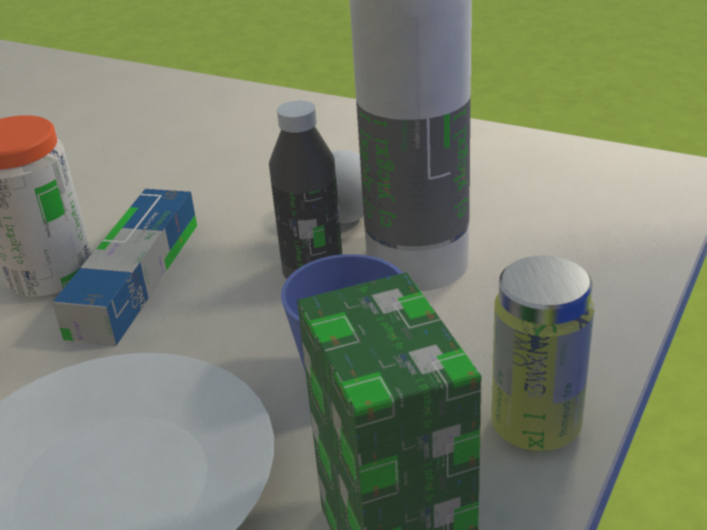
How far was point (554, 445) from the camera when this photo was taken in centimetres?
60.5

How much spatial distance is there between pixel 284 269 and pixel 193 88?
43.8 cm

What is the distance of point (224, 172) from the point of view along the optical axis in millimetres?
961

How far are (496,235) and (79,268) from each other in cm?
36.4

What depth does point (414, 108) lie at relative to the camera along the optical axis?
0.678 meters

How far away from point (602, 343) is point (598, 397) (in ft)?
0.198

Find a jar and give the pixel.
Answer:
(541, 352)

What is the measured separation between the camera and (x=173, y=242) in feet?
2.705

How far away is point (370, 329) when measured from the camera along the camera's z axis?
468mm

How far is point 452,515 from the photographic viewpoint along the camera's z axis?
1.586ft

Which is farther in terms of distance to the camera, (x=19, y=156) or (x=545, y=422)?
(x=19, y=156)

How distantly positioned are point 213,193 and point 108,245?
0.165 meters

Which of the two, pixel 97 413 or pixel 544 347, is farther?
pixel 97 413

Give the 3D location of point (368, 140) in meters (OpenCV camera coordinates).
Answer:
(0.012, -0.095, 0.712)

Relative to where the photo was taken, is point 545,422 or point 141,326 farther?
point 141,326

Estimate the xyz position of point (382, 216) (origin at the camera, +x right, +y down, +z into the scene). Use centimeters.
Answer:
(2.3, -3.8, 74.2)

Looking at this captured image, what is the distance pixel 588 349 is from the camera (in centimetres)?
57.7

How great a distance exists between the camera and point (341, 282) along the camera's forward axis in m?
0.675
